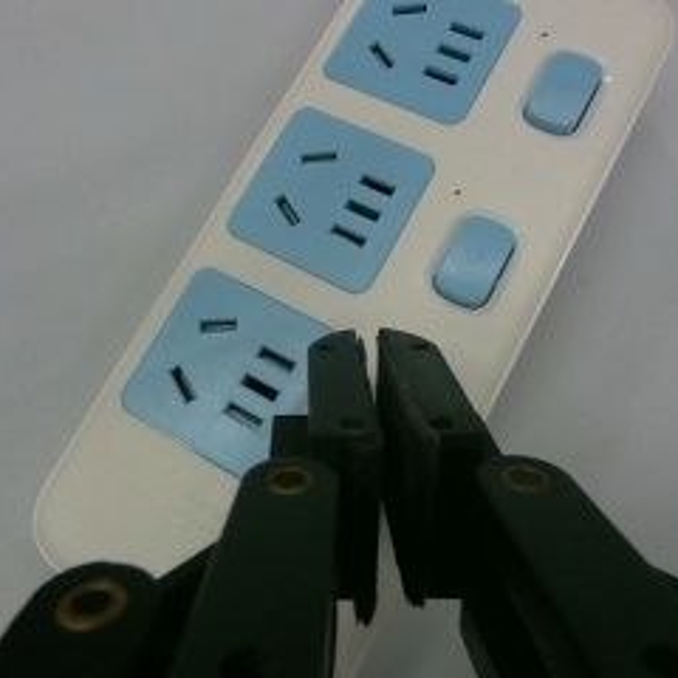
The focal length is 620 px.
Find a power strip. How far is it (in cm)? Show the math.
Position in the image: (399, 213)
Edges: (222, 199), (506, 375)
Size in the image = sqrt((506 - 222)**2 + (375 - 199)**2) = 334 px
Actual size ~ 6.9 cm
Depth = focal length * actual size / size in the image = 620 * 6.9 / 334 = 12.8 cm
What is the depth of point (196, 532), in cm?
11.5
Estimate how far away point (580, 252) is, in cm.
14.9
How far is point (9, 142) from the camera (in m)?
0.181
